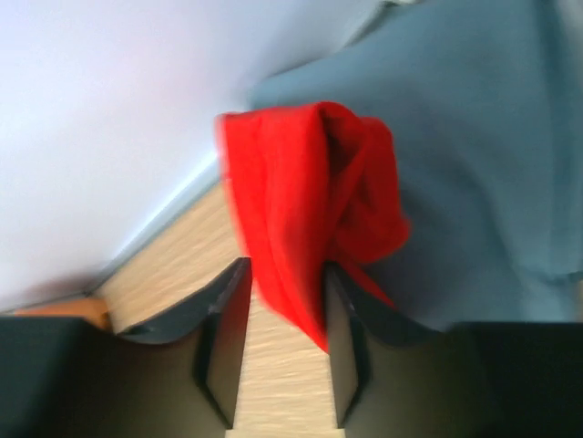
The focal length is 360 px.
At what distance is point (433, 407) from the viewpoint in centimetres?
3.8

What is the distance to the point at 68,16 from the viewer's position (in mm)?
200

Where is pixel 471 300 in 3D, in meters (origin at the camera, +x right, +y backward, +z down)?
(0.116, -0.230, 0.053)

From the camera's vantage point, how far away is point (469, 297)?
0.231 m

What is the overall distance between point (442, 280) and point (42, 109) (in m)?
0.315

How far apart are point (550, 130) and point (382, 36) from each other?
12.0 cm

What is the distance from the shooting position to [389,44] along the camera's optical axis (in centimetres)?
23.5

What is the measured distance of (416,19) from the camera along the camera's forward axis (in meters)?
0.220

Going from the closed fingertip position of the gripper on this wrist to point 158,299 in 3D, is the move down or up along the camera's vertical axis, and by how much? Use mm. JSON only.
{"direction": "down", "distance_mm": 131}

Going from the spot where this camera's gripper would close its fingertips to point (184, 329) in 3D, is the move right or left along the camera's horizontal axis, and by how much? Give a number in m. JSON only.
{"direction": "left", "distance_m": 0.018}

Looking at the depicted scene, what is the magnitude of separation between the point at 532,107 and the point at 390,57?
9.3 cm

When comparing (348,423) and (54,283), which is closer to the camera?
(348,423)

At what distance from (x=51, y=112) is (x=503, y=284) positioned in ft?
1.117

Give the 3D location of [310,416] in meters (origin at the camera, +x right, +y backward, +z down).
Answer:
(0.020, -0.410, 0.229)

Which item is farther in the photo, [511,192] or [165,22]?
[165,22]

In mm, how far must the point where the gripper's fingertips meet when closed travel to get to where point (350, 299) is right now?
59

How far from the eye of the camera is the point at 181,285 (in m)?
0.583

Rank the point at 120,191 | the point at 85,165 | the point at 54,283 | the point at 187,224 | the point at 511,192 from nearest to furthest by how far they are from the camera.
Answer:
the point at 511,192
the point at 85,165
the point at 120,191
the point at 187,224
the point at 54,283

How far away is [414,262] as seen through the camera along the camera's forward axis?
0.827 ft

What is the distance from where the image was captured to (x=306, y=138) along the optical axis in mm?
132

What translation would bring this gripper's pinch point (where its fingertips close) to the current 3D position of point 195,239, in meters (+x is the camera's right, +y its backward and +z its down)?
(-0.142, -0.381, 0.013)

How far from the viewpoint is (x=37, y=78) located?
23.4 centimetres

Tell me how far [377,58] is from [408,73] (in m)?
0.027

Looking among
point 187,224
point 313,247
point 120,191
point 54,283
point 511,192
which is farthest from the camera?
point 54,283

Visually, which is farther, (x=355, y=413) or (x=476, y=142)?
(x=476, y=142)

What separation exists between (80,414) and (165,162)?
431 millimetres

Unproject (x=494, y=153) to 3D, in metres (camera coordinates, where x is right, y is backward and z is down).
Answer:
(0.117, -0.206, -0.038)
